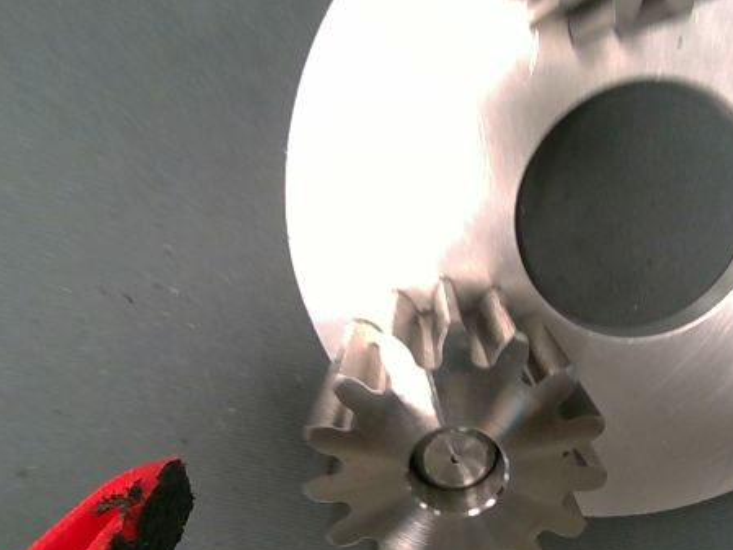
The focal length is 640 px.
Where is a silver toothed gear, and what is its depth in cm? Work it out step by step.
Position in the image: (457, 421)
Opposite edges: (345, 505), (572, 372)
Size in the image = sqrt((572 - 345)**2 + (505 - 372)**2) = 263 px
Real size ~ 4.3 cm
Distance = focal length * real size / size in the image = 640 * 4.3 / 263 = 10.5 cm
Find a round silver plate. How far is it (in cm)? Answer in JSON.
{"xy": [428, 103], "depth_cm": 11.7}
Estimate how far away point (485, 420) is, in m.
0.10
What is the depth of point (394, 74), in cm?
11.5
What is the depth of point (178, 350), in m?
0.14
